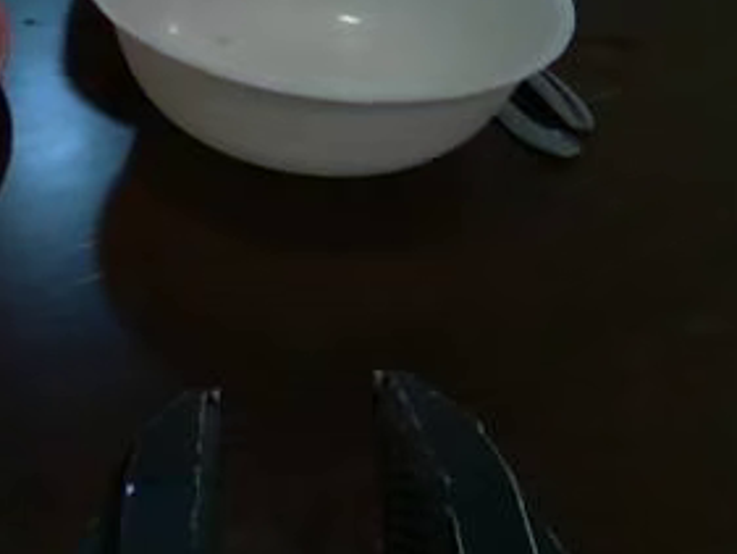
Is the spot at pixel column 683, row 536 nearer to the point the photo was taken from than the spot at pixel column 106, row 208? (Y/N)

Y

what is distance of the spot at pixel column 32, row 187 to the camera
In millimetres, please.

The camera is 315 mm from the spot at pixel column 32, row 187.

distance the spot at pixel column 106, row 208 and the spot at pixel column 198, row 277
In millimetres, please.

Around 40 mm.

From the camera, how far is the spot at pixel column 198, row 277 (millimetres)?

Approximately 298 mm.

The spot at pixel column 281, row 326 — depth (millimetres)?

288 mm or so.

